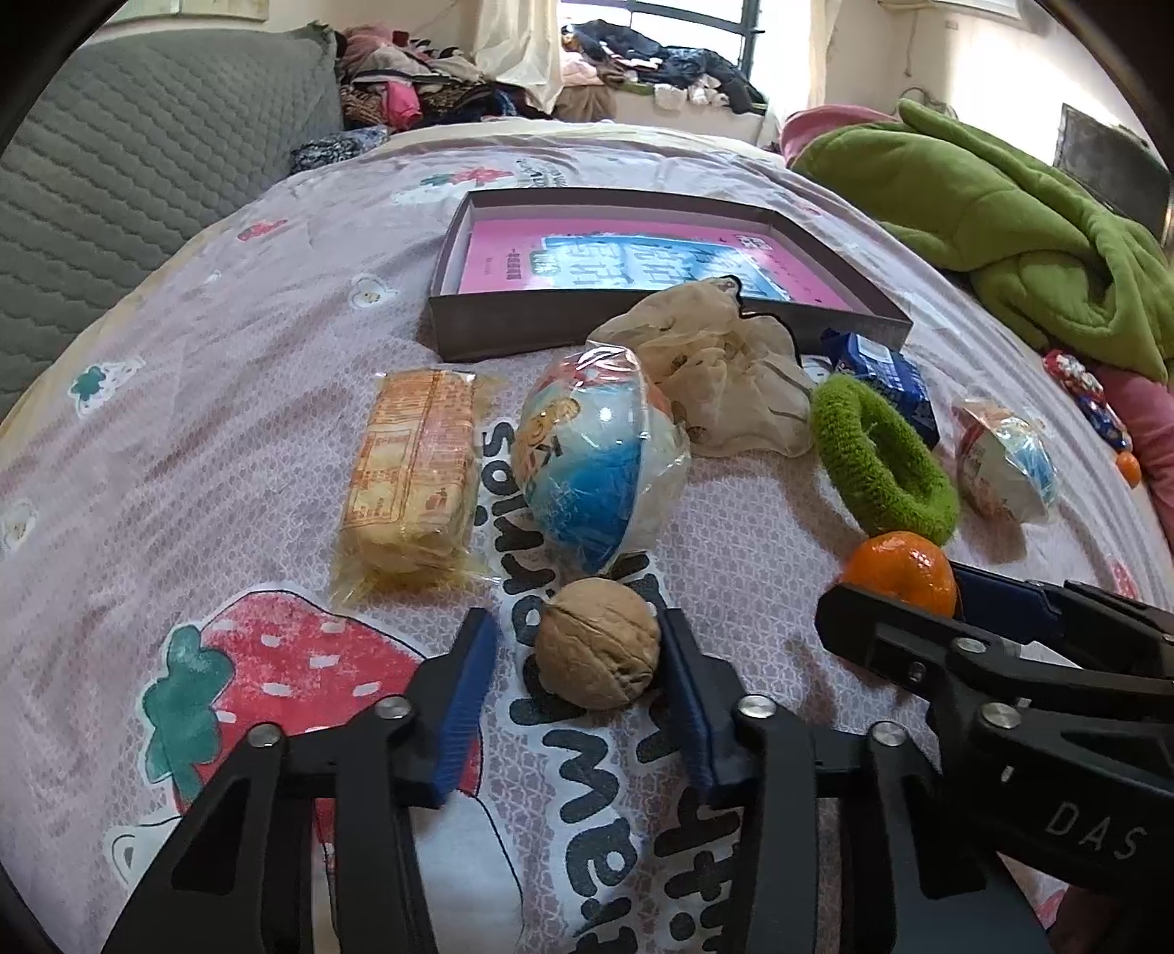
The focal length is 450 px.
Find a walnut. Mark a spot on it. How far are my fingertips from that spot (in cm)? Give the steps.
Where the fingertips would meet: pixel (578, 621), depth: about 13.1 cm
Walnut: pixel (596, 643), depth: about 9.7 cm
Forward = object depth - fingertip depth = 9.7 - 13.1 = -3.4 cm
Right of the fingertips: about 0.4 cm
Down from the fingertips: about -0.4 cm
Straight-line distance = sqrt(forward^2 + right^2 + down^2) = sqrt((-3.4)^2 + 0.4^2 + (-0.4)^2) = 3.4 cm
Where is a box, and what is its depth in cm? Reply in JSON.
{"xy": [538, 323], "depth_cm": 20.5}
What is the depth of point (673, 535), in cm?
14.3
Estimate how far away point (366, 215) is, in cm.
35.6
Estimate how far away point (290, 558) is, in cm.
12.6
